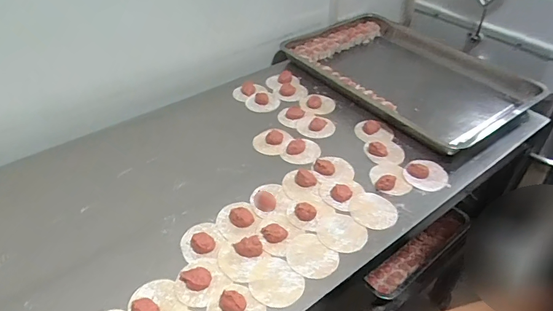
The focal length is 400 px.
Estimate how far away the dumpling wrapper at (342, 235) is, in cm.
68.8
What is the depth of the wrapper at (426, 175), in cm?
79.2
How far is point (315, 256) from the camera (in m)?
0.649
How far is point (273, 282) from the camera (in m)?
0.613
